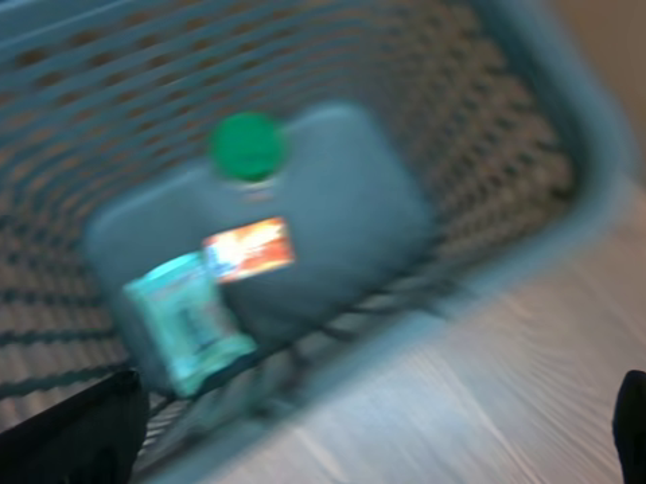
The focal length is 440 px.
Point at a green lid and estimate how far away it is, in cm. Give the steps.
Position in the image: (246, 141)
Opposite edges: (210, 147), (285, 147)
Size in the image = 285 - 210 = 75 px
Real size ≈ 7.0 cm
Depth = focal length · real size / size in the image = 440 · 7.0 / 75 = 41.1 cm
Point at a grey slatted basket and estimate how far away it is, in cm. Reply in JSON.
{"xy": [462, 147], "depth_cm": 41.7}
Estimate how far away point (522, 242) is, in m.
0.255
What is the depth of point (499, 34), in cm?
31.8
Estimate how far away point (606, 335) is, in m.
0.542
